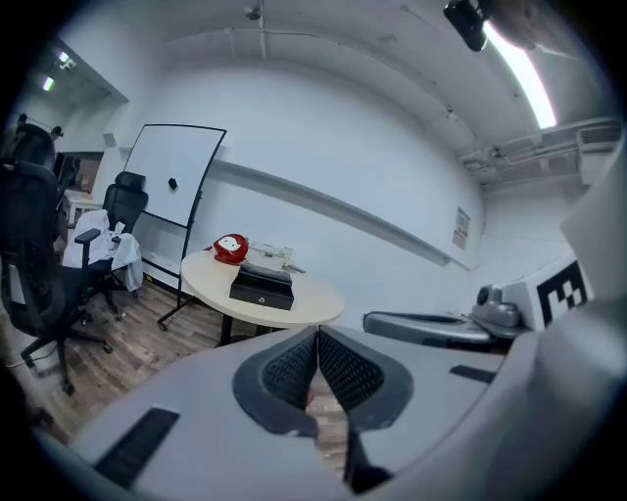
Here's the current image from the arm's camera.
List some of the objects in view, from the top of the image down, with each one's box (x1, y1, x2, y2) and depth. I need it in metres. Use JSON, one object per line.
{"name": "red bag", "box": [214, 234, 249, 265], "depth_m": 0.835}
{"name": "black box", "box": [229, 261, 294, 310], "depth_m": 0.568}

